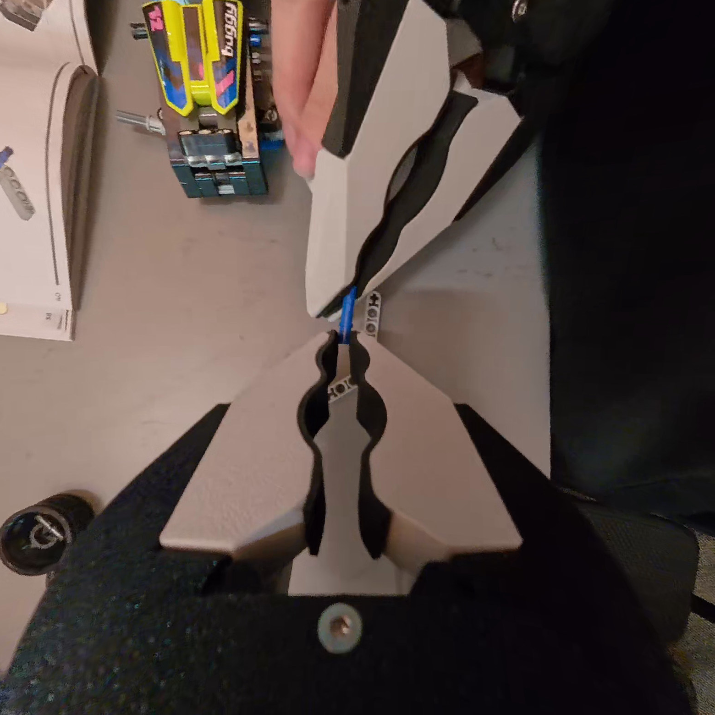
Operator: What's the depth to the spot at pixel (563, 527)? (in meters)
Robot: 0.067 meters.
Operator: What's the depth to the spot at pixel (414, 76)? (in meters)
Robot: 0.110 meters.
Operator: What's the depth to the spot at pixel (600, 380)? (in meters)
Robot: 0.193 meters.
